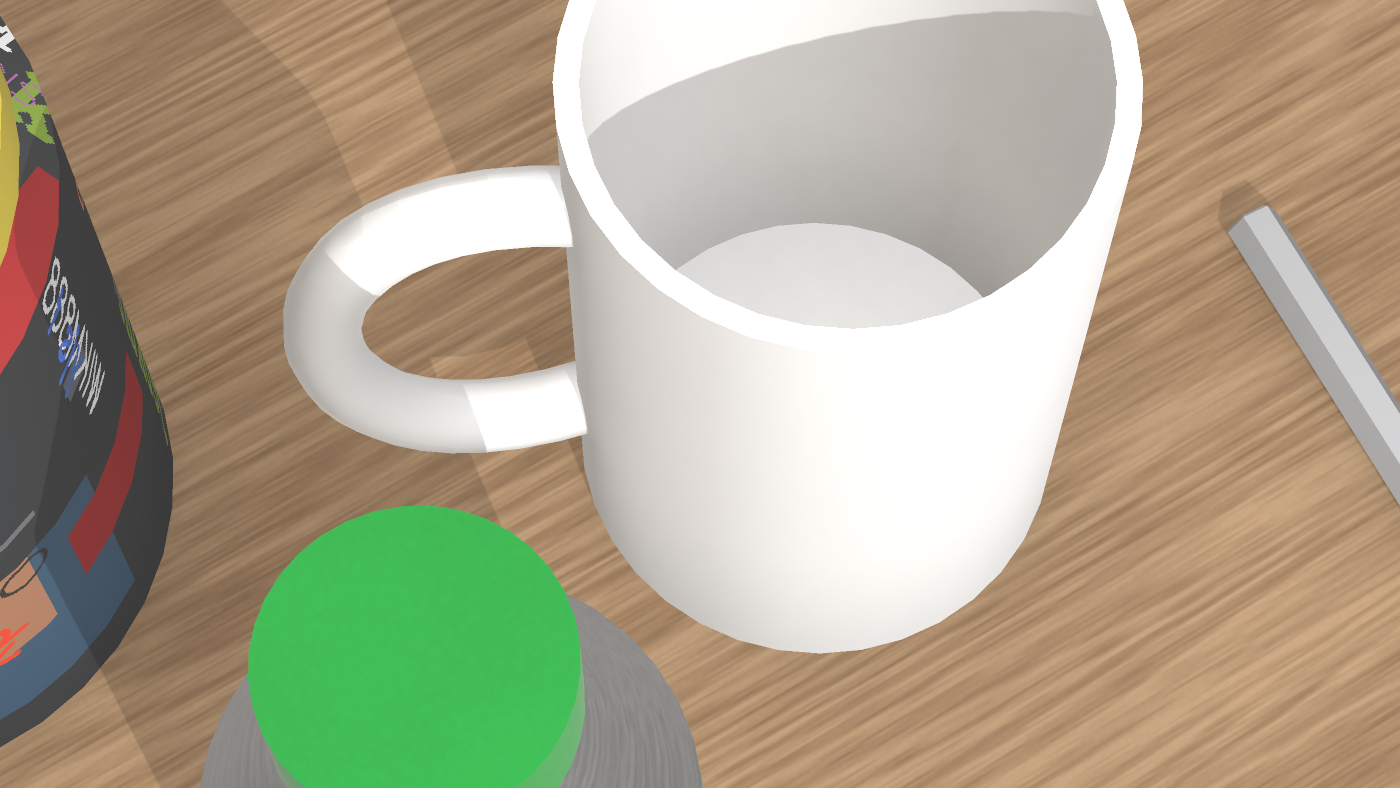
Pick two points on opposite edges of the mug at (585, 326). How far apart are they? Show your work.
Actual span ≈ 9.9 cm
Edge pixels: (283, 326), (1087, 326)
Span in pixels = 1087 - 283 = 804 px
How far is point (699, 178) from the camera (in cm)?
47.5
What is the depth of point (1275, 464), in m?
0.491
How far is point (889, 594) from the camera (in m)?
0.460
